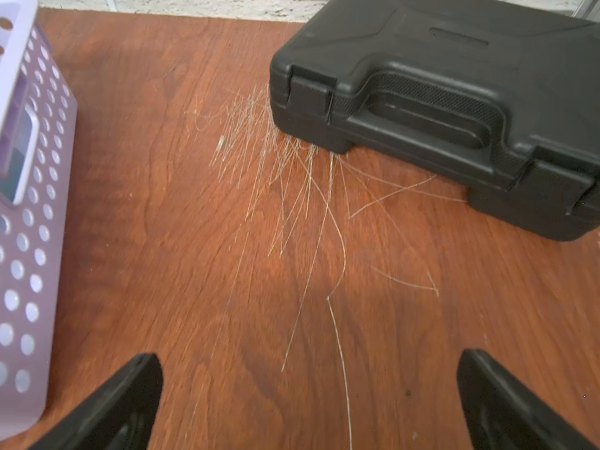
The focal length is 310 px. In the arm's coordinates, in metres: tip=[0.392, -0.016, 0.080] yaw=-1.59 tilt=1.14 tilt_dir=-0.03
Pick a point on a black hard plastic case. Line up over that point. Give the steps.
Black hard plastic case: at (460, 103)
Spot straight below the gripper: (311, 403)
Error right in the image ≈ 0.092 m
Error up in the image ≈ 0.147 m
Image right, in the arm's axes = (cos(yaw), sin(yaw)) = (cos(-1.59), sin(-1.59)) = (-0.019, -1.000)
Image up, in the arm's axes = (-sin(yaw), cos(yaw)) = (1.000, -0.019)
Move = error right × image right + error up × image up = 0.092 × (-0.019, -1.000) + 0.147 × (1.000, -0.019) = (0.145, -0.095) m
Target = tip + move = (0.392, -0.016) + (0.145, -0.095) = (0.537, -0.111) m
Length of the move = √(0.145² + (-0.095)²) = 0.173 m
Lined up already (within 0.02 m)? 0.173 ≥ 0.02, so no
